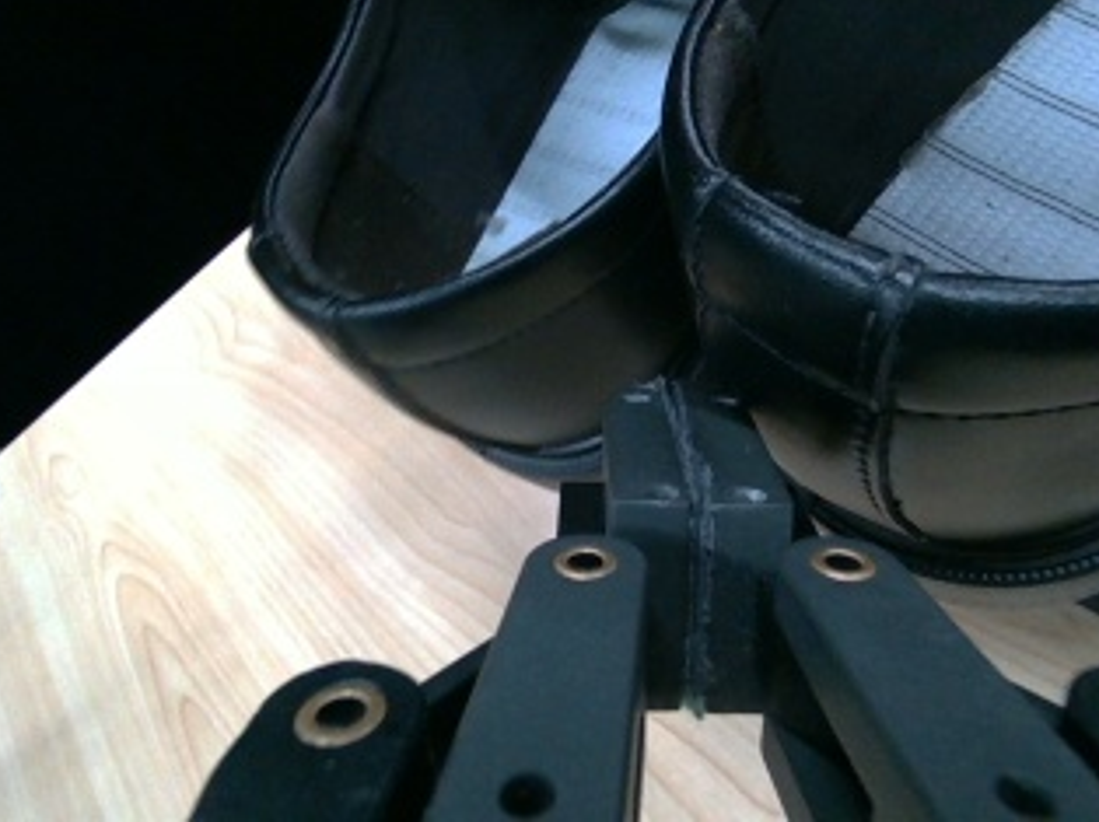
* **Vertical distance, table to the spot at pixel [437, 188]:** 152 millimetres
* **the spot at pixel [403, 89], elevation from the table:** 170 millimetres
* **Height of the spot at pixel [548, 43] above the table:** 155 millimetres
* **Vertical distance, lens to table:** 248 millimetres
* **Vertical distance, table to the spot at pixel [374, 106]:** 173 millimetres
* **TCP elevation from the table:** 154 millimetres
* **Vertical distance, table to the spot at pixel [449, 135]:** 156 millimetres
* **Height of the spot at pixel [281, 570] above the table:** 0 millimetres
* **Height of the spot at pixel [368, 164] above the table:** 167 millimetres
